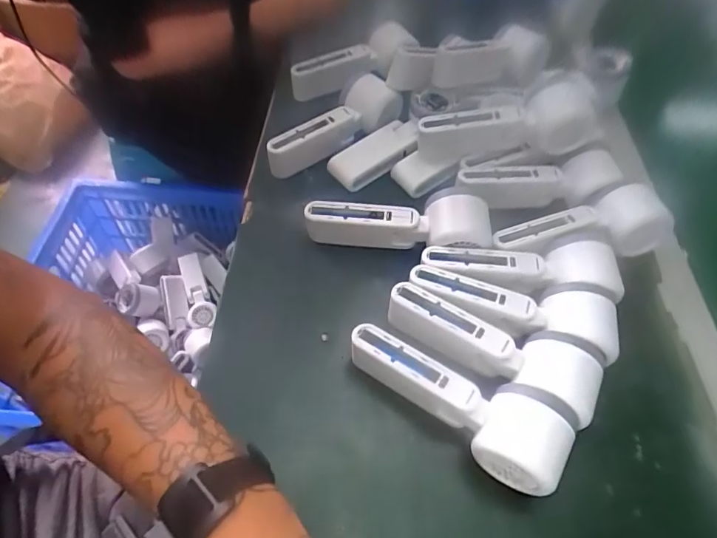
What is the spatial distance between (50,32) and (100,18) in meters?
0.703

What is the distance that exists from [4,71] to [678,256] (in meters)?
1.594

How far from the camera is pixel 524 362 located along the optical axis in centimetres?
34.3

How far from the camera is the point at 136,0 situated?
53.6 centimetres

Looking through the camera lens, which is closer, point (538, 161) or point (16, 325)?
point (16, 325)

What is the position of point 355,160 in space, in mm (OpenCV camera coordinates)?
(-3, -112, 477)

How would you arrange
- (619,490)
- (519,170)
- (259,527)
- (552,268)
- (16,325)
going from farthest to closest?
(519,170), (552,268), (619,490), (16,325), (259,527)

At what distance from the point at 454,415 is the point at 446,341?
0.191 ft

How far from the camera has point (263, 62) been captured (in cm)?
50.6

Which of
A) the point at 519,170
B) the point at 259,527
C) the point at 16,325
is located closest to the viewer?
the point at 259,527

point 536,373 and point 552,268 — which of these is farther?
point 552,268

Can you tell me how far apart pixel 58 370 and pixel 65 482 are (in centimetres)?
21.2

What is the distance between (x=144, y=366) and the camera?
12.14 inches

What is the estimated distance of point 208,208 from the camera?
0.901m

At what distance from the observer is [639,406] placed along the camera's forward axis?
366 mm

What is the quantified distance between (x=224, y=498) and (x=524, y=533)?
0.669 feet

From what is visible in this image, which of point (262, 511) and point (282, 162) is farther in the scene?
point (282, 162)

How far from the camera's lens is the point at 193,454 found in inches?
10.65

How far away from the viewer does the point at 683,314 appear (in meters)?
0.420

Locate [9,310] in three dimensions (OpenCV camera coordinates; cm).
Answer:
(-22.1, 2.7, 29.4)

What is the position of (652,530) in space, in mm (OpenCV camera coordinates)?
(204, 181, 321)

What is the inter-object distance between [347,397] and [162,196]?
685mm

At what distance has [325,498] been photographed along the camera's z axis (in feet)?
1.048
